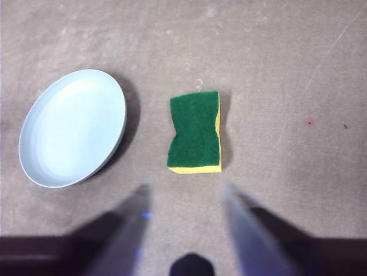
The Euclidean distance from the gripper fingertips to the sponge located at (x=195, y=132) is 19.0 cm.
Taken left-right from the claw, the plate located at (x=73, y=127) is located 18.9 cm left.
To be level with the plate located at (x=73, y=127), the gripper must still advance 29.2 cm.
